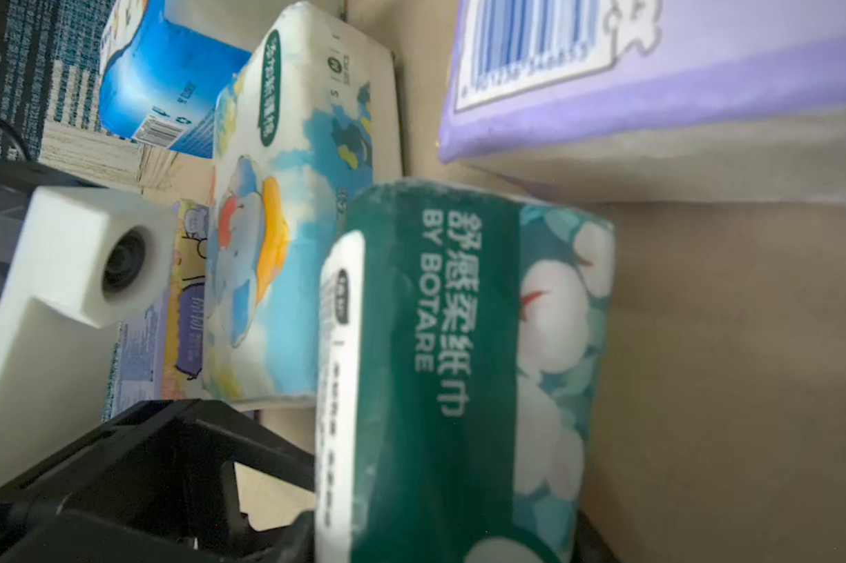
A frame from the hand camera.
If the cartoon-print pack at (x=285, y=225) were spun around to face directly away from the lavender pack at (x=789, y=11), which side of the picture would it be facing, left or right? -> Left.
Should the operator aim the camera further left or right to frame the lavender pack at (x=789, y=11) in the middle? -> Right.
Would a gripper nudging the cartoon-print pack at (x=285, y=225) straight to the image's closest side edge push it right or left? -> Left.
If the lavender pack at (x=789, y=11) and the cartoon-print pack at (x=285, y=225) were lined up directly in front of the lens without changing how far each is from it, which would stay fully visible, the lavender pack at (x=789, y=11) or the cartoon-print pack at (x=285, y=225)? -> The lavender pack.
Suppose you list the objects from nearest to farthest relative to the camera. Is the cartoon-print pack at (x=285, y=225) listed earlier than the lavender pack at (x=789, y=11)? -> No.
